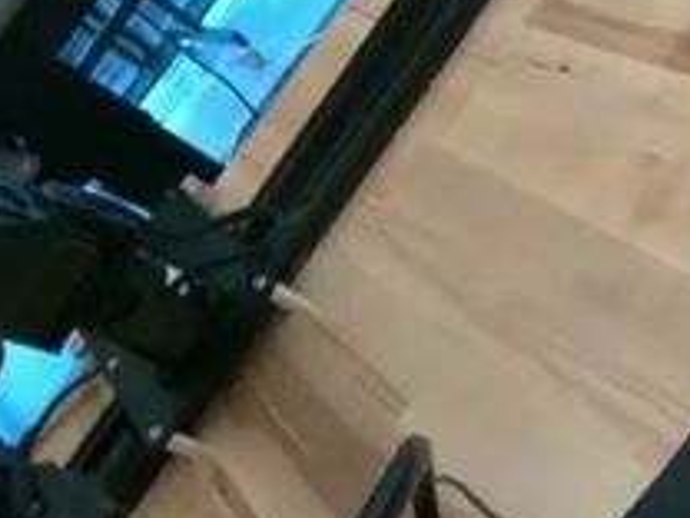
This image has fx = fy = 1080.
Q: Which is farther away in this picture, the point at (164, 144) or the point at (300, 323)?
A: The point at (164, 144)
Q: Tell which is farther away: the point at (44, 151) or the point at (681, 224).
A: The point at (44, 151)
Q: Can you tell me whether the point at (539, 21) or the point at (263, 11) is closer to the camera?
A: The point at (539, 21)
Q: Estimate the camera's range to the point at (565, 449). No need to be exact.
A: 45 centimetres
